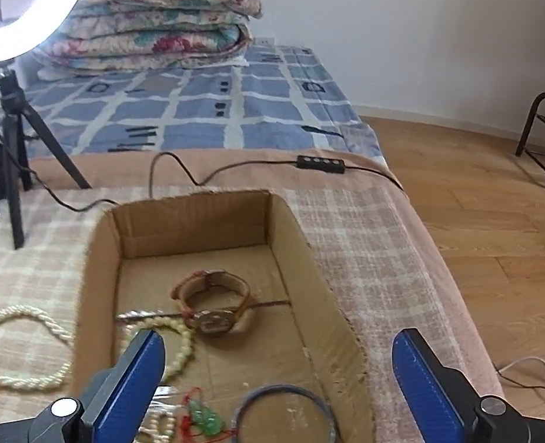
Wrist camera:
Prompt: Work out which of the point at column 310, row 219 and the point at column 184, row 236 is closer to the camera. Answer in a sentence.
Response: That's the point at column 184, row 236.

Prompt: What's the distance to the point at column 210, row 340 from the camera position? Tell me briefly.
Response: Looks like 27.1 cm.

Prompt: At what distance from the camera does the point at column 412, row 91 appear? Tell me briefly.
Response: 154.1 cm from the camera.

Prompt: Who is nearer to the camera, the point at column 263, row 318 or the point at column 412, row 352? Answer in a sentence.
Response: The closer one is the point at column 412, row 352.

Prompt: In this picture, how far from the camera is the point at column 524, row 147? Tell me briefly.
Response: Depth: 145.7 cm.

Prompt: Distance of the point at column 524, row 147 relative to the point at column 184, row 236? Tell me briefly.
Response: roughly 177.7 cm

